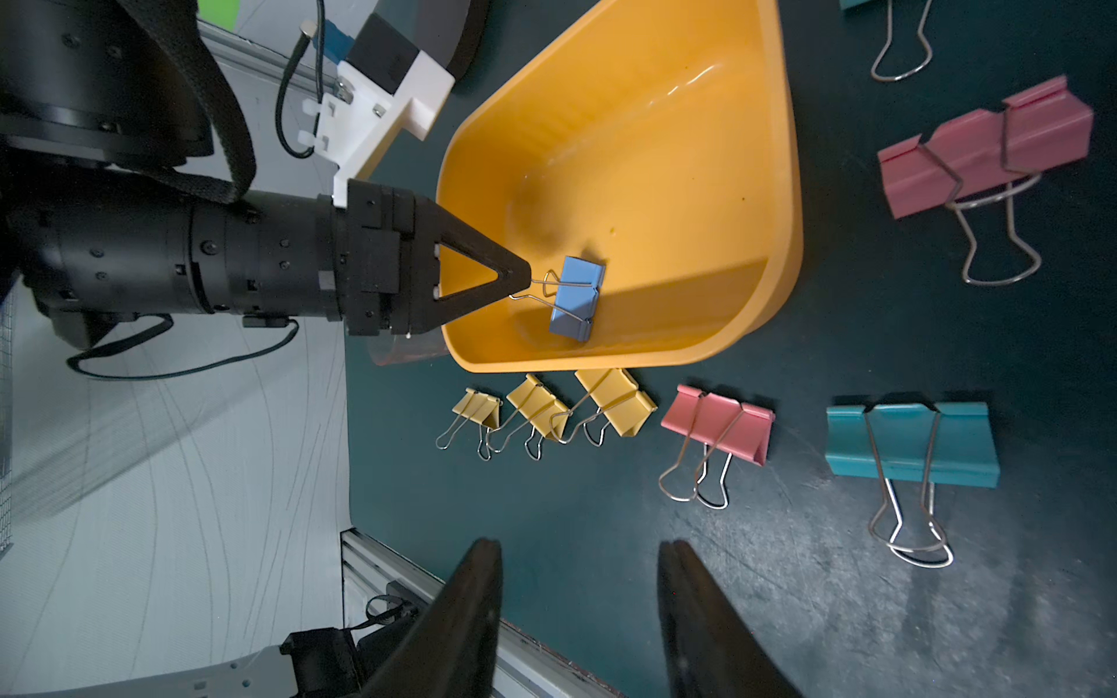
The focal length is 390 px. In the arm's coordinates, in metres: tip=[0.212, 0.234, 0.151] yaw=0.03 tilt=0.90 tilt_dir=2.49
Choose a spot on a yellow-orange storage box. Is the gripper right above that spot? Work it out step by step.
Yellow-orange storage box: pixel (665, 152)
Going straight down, the gripper lands at: (767, 463)
Offset right in the picture ≈ -0.053 m
Offset up in the picture ≈ 0.165 m
Picture right, in the arm's axes = (cos(yaw), sin(yaw)) = (cos(0.03), sin(0.03)) = (1.000, 0.030)
Picture up, in the arm's axes = (-sin(yaw), cos(yaw)) = (-0.030, 1.000)
Move = offset right × picture right + offset up × picture up = -0.053 × (1.000, 0.030) + 0.165 × (-0.030, 1.000) = (-0.058, 0.163) m
New position = tip + move = (0.212, 0.234) + (-0.058, 0.163) = (0.154, 0.397) m
Length of the move = √((-0.058)² + 0.163²) = 0.173 m
Lined up (within 0.02 m)? 0.173 ≥ 0.02, so no
